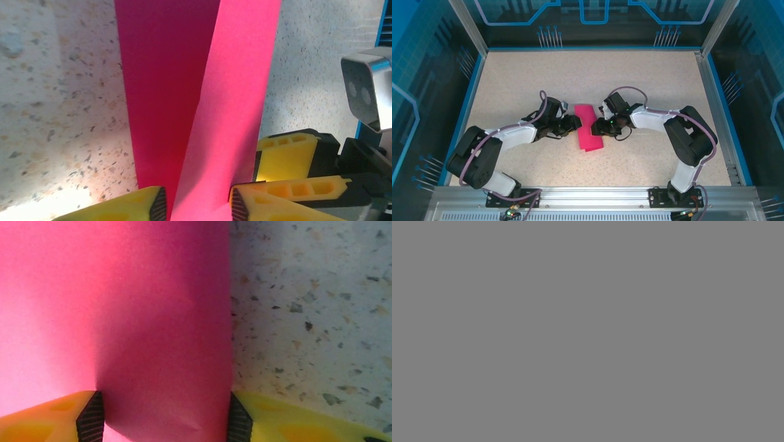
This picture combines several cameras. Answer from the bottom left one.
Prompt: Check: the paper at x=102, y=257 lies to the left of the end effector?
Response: Yes.

